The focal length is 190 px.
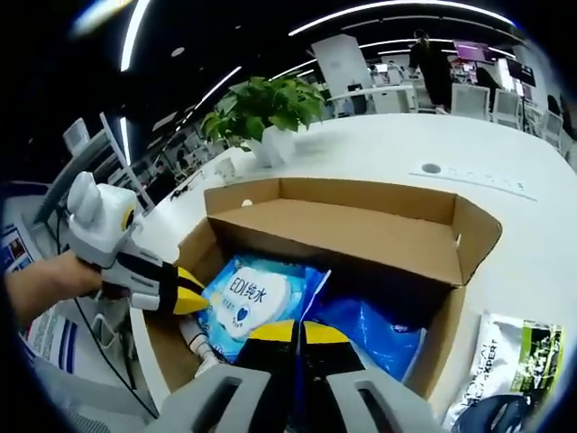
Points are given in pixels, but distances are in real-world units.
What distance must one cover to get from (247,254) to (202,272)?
0.090 meters

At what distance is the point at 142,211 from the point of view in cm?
159.9

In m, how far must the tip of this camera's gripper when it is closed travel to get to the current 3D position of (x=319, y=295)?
0.012

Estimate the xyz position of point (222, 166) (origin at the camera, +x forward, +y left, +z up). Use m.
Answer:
(0.617, 0.269, 0.233)

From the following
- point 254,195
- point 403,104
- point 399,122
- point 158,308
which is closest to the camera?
point 158,308

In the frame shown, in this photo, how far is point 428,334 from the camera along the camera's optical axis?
82 millimetres

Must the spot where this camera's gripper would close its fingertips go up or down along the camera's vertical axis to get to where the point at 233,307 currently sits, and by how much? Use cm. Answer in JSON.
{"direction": "down", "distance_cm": 2.1}

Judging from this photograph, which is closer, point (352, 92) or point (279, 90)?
point (279, 90)

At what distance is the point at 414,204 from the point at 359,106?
4662mm

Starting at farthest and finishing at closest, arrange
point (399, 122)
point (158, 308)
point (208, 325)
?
point (399, 122), point (208, 325), point (158, 308)

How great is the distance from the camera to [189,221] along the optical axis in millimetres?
536

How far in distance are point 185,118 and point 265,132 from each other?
20.697 feet

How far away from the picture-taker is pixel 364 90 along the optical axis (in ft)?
8.375

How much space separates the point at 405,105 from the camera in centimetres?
220.6

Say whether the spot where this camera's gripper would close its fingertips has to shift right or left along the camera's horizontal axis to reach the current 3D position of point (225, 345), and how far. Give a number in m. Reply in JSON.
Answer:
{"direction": "left", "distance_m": 0.078}

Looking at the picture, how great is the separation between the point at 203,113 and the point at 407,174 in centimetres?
674.9

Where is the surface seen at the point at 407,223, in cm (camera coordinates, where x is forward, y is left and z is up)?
(18.8, -12.3, 0.9)

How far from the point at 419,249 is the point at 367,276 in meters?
0.045

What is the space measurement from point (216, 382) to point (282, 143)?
23.63 inches

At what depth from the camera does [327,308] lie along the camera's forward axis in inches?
5.10

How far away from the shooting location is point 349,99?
3570 millimetres

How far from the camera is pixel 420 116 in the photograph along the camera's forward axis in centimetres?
56.7

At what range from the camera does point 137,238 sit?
2.468 ft

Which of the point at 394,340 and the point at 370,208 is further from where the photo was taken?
the point at 370,208

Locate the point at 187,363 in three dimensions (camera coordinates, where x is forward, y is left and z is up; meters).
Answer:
(0.132, 0.110, -0.132)

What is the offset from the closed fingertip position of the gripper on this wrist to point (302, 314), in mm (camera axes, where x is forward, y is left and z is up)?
(-5, 8, -1)

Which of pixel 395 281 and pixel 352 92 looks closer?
pixel 395 281
